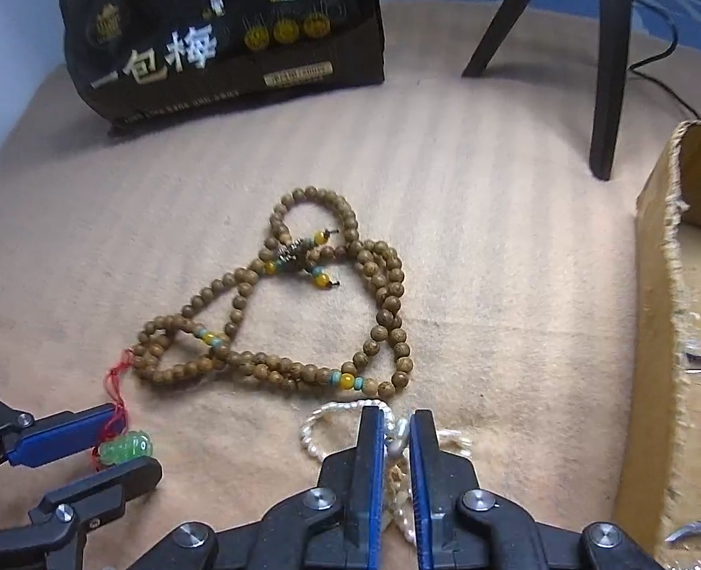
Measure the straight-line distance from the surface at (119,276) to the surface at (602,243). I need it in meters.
0.272 meters
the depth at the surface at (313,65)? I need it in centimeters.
26.0 centimeters
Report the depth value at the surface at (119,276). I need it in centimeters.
22.4 centimeters
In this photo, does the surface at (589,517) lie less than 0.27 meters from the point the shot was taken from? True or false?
True
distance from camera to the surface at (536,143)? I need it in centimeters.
22.3 centimeters
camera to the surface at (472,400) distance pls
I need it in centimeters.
15.6 centimeters
